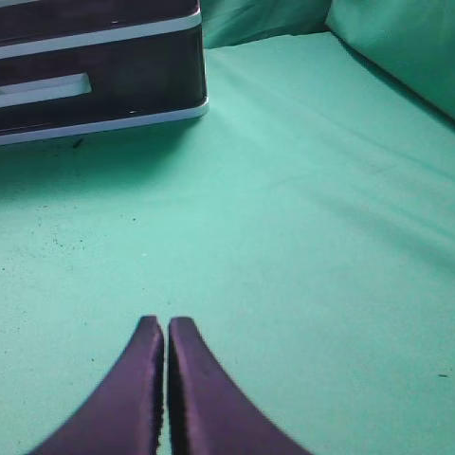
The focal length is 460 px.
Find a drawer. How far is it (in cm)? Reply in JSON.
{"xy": [139, 78], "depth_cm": 46.2}
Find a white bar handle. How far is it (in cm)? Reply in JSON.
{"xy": [76, 84], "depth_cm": 43.7}
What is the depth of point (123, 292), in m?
0.306
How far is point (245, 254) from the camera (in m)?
0.315
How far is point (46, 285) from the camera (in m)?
0.323
